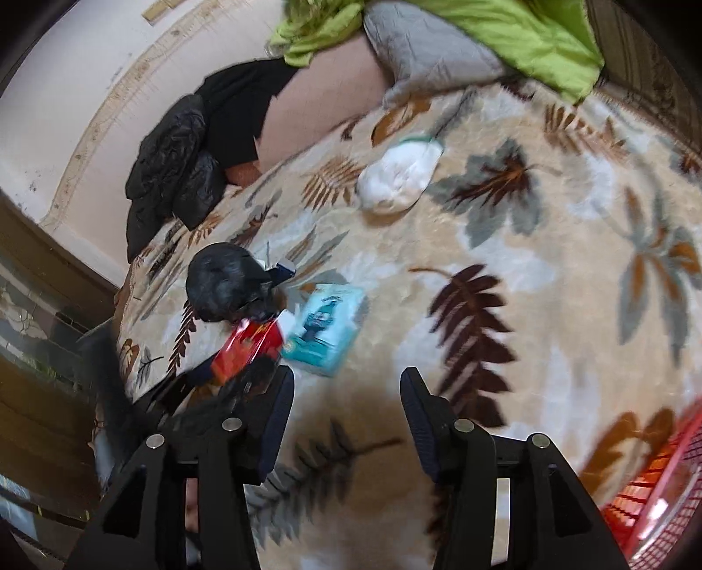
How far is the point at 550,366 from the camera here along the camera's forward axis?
0.417 ft

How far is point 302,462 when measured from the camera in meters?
0.174

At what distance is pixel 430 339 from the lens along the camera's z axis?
0.180 metres

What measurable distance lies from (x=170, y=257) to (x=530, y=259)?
0.678 m

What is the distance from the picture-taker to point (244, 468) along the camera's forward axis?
6.2 cm

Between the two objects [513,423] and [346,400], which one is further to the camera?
[346,400]

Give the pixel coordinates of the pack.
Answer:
[248,346]

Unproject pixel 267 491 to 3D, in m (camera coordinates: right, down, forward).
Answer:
(-0.063, 0.152, 0.171)

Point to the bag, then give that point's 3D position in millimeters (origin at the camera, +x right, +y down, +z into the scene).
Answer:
[223, 280], at (-111, -20, 226)

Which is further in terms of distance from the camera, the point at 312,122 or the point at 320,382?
the point at 312,122

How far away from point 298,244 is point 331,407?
199mm

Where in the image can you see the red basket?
[658, 495]

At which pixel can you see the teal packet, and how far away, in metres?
(327, 333), 0.207 metres

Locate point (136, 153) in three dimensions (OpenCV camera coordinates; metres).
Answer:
(-0.736, -0.524, 0.619)

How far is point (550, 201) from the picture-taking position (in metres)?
0.176

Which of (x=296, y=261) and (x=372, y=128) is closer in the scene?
(x=296, y=261)

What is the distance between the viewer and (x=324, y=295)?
0.749 feet

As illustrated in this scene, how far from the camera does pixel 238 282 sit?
227mm

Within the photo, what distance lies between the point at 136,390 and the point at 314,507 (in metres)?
0.370

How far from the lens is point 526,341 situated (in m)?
0.143

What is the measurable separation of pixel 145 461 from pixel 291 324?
0.605ft
